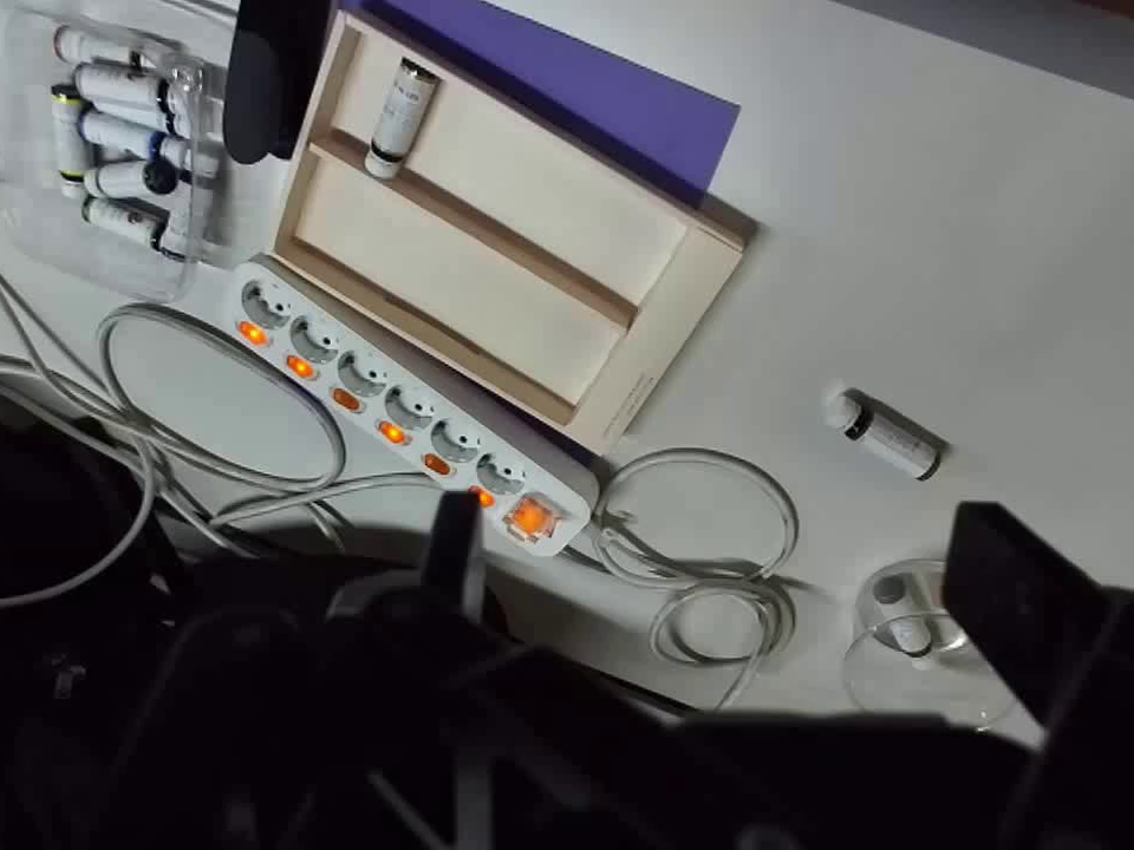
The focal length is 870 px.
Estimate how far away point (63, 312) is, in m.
0.725
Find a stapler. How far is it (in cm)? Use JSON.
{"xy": [261, 90], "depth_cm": 53.2}
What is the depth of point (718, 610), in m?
0.719
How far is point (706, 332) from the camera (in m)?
0.598
